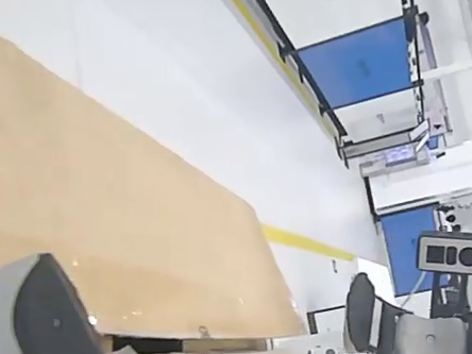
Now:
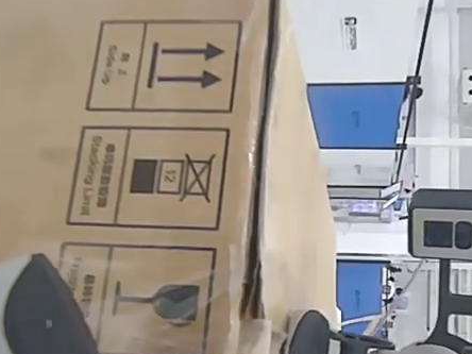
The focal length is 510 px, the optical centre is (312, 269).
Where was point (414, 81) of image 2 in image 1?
[412, 11]
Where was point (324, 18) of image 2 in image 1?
out of view
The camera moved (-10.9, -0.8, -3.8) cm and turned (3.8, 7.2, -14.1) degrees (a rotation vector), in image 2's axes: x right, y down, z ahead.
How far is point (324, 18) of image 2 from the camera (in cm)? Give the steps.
Match in image 1: out of view, so can't triangulate
Estimated depth ≈ 313.8 cm
